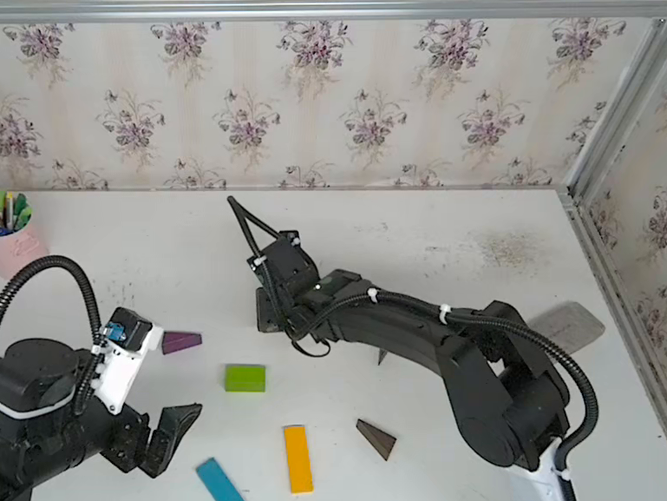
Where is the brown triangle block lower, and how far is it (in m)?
(383, 443), 0.882 m
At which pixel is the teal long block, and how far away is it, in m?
(210, 471), 0.871 m
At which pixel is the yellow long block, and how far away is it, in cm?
(294, 437), 90.7 cm
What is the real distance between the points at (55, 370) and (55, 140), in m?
0.778
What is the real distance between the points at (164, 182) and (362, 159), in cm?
38.9
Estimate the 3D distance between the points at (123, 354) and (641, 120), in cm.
100.3
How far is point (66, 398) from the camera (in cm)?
51.5
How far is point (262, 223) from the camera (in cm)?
89.9
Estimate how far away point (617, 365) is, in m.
1.003
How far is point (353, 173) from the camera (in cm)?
124.1
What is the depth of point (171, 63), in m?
1.068
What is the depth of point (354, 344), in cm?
71.0
